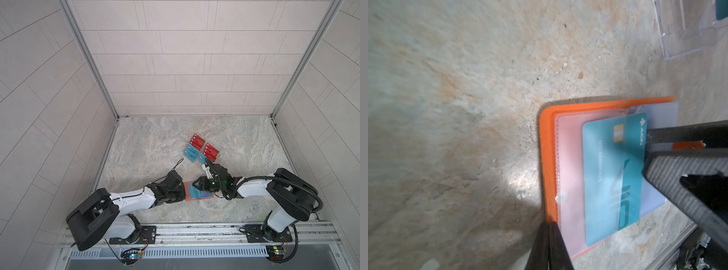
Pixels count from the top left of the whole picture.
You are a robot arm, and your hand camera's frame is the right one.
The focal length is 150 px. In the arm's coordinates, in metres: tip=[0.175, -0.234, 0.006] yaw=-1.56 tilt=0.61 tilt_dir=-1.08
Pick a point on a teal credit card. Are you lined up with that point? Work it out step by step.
Teal credit card: at (608, 175)
Going straight down, the gripper lands at: (543, 227)
Gap right in the image ≈ 0.044 m
Gap up in the image ≈ 0.029 m
Image right, in the arm's axes = (cos(yaw), sin(yaw)) = (cos(-1.56), sin(-1.56)) = (0.011, -1.000)
Image up, in the arm's axes = (-sin(yaw), cos(yaw)) = (1.000, 0.011)
Move = gap right × image right + gap up × image up = 0.044 × (0.011, -1.000) + 0.029 × (1.000, 0.011) = (0.029, -0.044) m
Target = tip + move = (0.175, -0.234) + (0.029, -0.044) = (0.204, -0.278) m
Length of the move = √(0.029² + (-0.044)²) = 0.053 m
Lined up (within 0.02 m)? 0.053 ≥ 0.02, so no
